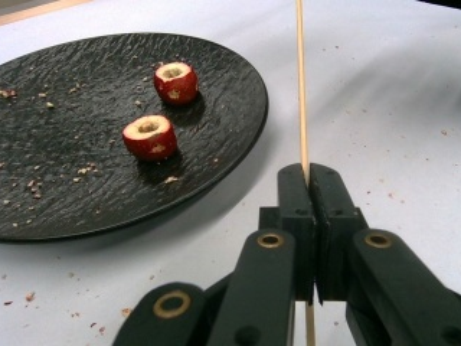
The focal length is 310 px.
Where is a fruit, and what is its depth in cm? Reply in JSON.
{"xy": [149, 137], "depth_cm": 17.2}
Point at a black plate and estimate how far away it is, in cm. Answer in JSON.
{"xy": [61, 185], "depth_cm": 16.9}
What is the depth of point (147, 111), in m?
0.220
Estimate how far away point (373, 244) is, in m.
0.068
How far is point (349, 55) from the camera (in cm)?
30.2
